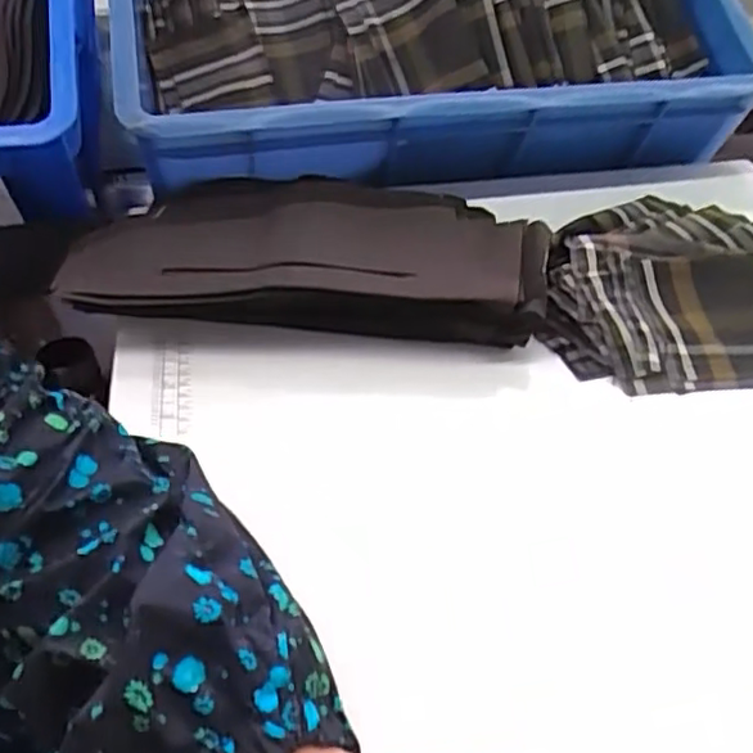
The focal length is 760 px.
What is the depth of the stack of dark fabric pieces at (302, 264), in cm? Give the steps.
Edge pixels: (69, 252), (547, 290)
Actual span: about 32.7 cm
Span in the image = sqrt((547 - 69)^2 + (290 - 252)^2) = 480 px
Depth = focal length * actual span / span in the image = 760 * 32.7 / 480 = 51.8 cm
